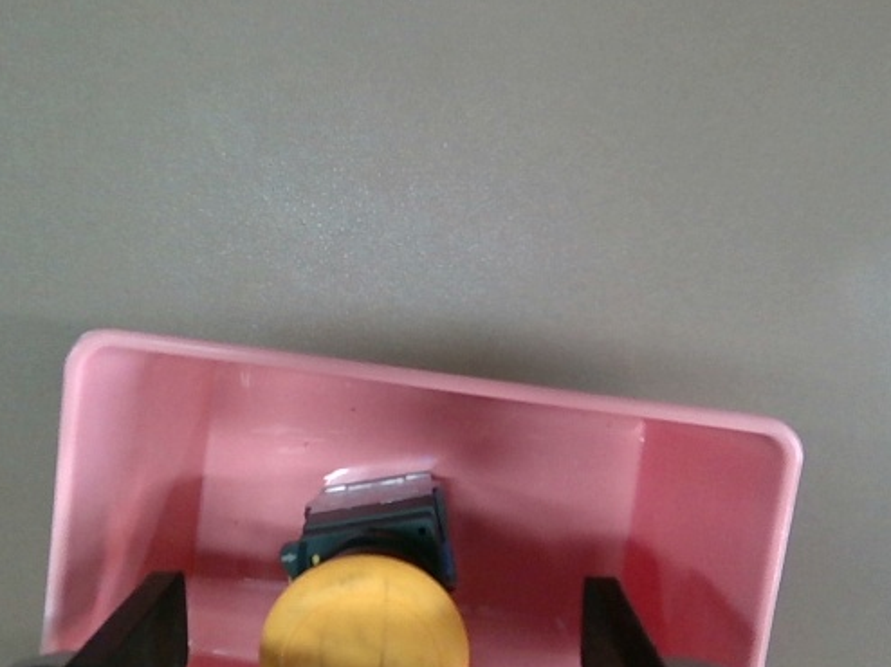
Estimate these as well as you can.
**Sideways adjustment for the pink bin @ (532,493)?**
It comes to 0.04 m right.

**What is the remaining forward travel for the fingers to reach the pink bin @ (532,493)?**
Close to 0.04 m.

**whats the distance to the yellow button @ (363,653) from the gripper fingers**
It's 0.04 m.

